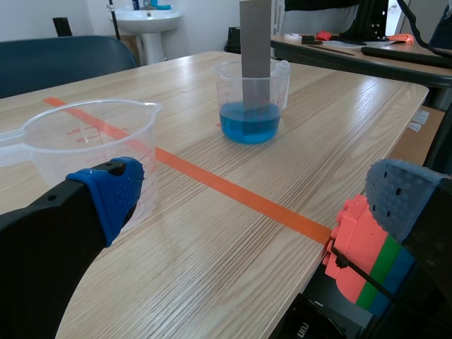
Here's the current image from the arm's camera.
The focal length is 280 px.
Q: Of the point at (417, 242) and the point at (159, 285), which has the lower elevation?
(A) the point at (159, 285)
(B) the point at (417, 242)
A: A
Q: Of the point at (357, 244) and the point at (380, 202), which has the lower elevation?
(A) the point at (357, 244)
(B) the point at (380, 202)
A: A
